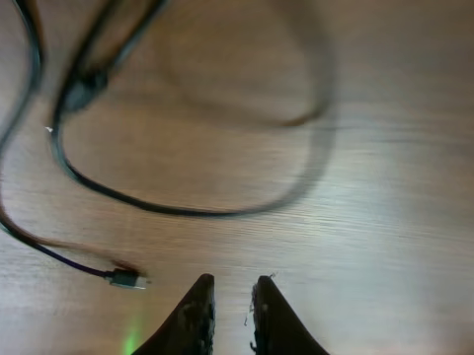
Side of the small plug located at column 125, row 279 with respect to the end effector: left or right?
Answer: left
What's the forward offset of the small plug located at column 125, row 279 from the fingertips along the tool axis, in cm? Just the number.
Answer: 9.7
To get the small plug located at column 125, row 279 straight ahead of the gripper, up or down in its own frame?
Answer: down
